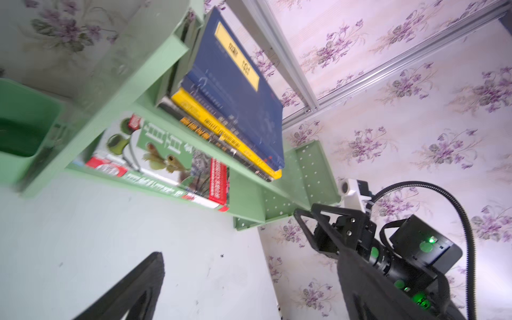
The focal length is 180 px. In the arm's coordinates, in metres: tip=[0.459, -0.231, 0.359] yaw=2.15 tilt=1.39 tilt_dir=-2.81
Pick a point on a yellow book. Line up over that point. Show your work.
Yellow book: pixel (184, 100)
Spot straight below the gripper: (42, 314)
Gap right in the image ≈ -0.054 m (measured parallel to the ground, though from here the point appears right of the landing spot)
Gap up in the image ≈ 0.126 m
Image right, in the arm's axes = (cos(yaw), sin(yaw)) = (cos(2.15), sin(2.15)) = (-0.547, 0.837)
Image up, in the arm's axes = (-sin(yaw), cos(yaw)) = (-0.837, -0.547)
Move = gap right · image right + gap up · image up = -0.054 · (-0.547, 0.837) + 0.126 · (-0.837, -0.547) = (-0.076, -0.114) m
New position = tip + move = (0.459, -0.231) + (-0.076, -0.114) = (0.383, -0.345) m
Distance to move = √((-0.076)² + (-0.114)²) = 0.137 m
Lined up already (within 0.02 m)? 0.137 ≥ 0.02, so no
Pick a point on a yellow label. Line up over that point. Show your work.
Yellow label: pixel (223, 36)
Spot straight below the gripper: (42, 314)
Gap right in the image ≈ -0.060 m (measured parallel to the ground, though from here the point appears right of the landing spot)
Gap up in the image ≈ 0.230 m
Image right, in the arm's axes = (cos(yaw), sin(yaw)) = (cos(2.15), sin(2.15)) = (-0.547, 0.837)
Image up, in the arm's axes = (-sin(yaw), cos(yaw)) = (-0.837, -0.547)
Move = gap right · image right + gap up · image up = -0.060 · (-0.547, 0.837) + 0.230 · (-0.837, -0.547) = (-0.160, -0.176) m
New position = tip + move = (0.459, -0.231) + (-0.160, -0.176) = (0.299, -0.407) m
Distance to move = √((-0.160)² + (-0.176)²) = 0.238 m
Lined up already (within 0.02 m)? 0.238 ≥ 0.02, so no
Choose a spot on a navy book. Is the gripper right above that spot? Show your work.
Navy book: pixel (224, 74)
Spot straight below the gripper: (42, 314)
Gap right in the image ≈ -0.037 m (measured parallel to the ground, though from here the point appears right of the landing spot)
Gap up in the image ≈ 0.177 m
Image right, in the arm's axes = (cos(yaw), sin(yaw)) = (cos(2.15), sin(2.15)) = (-0.547, 0.837)
Image up, in the arm's axes = (-sin(yaw), cos(yaw)) = (-0.837, -0.547)
Move = gap right · image right + gap up · image up = -0.037 · (-0.547, 0.837) + 0.177 · (-0.837, -0.547) = (-0.128, -0.128) m
New position = tip + move = (0.459, -0.231) + (-0.128, -0.128) = (0.331, -0.359) m
Distance to move = √((-0.128)² + (-0.128)²) = 0.181 m
Lined up (within 0.02 m)? 0.181 ≥ 0.02, so no
